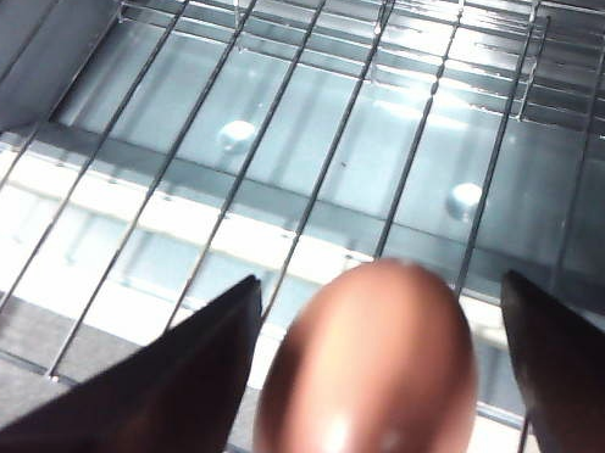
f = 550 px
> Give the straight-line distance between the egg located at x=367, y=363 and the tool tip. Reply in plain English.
Straight-line range from the fingertips to the egg located at x=367, y=363: 27 mm.
